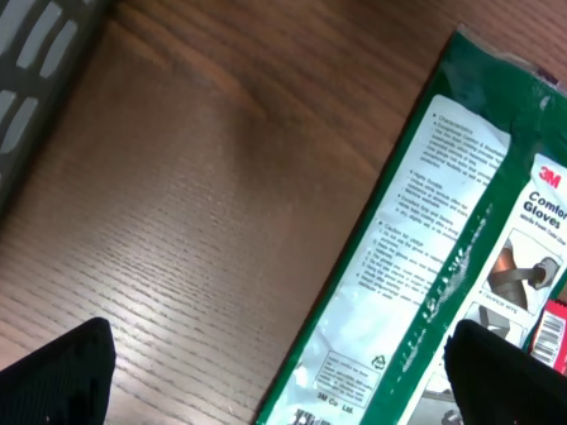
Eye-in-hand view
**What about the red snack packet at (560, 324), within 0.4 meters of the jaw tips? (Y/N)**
Y

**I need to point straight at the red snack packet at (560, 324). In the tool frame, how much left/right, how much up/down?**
0.175 meters to the right / 0.111 meters down

